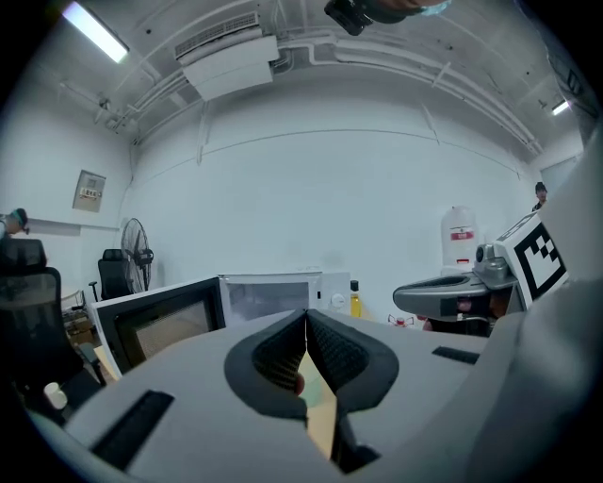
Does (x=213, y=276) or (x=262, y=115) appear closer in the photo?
(x=213, y=276)

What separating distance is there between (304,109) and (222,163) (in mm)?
990

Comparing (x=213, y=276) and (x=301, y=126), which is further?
(x=301, y=126)

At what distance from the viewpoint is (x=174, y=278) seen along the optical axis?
1.150m

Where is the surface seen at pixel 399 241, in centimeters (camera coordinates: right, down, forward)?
(77.6, 0.7, 102.2)

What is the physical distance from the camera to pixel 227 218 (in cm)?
113.2

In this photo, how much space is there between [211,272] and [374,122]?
211.7 centimetres

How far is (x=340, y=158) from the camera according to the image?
3.587 ft

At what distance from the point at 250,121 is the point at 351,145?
107.6 centimetres

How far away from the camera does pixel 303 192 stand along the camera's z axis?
1100 millimetres

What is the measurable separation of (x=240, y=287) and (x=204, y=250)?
82.1 cm

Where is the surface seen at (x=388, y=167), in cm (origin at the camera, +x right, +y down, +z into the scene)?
(75.2, -64.7, 105.7)

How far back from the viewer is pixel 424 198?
3.333 feet

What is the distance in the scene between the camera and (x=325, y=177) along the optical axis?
3.588ft

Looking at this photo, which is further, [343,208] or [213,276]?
[343,208]

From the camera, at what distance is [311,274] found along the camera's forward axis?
16.58 inches

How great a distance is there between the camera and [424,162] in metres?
1.027

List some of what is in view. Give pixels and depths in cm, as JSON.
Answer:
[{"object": "microwave", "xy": [272, 293], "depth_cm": 68.3}]
